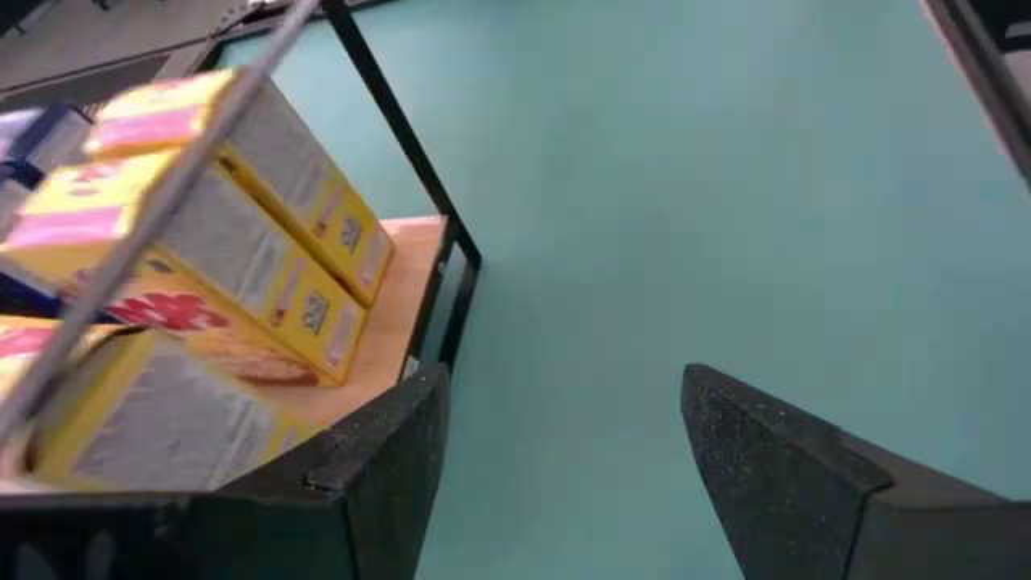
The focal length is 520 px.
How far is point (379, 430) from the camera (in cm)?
7.4
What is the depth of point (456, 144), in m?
0.416
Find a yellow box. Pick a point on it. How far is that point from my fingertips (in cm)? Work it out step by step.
Where the fingertips would meet: at (568, 386), depth ≈ 11.0 cm
Yellow box: at (152, 426), depth ≈ 13.7 cm
Forward = object depth - fingertip depth = 13.7 - 11.0 = 2.7 cm
Right of the fingertips ≈ -10.7 cm
Down from the fingertips ≈ 1.6 cm
Distance = √(forward² + right² + down²) = √(2.7² + (-10.7)² + 1.6²) = 11.2 cm
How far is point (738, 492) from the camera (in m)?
0.084
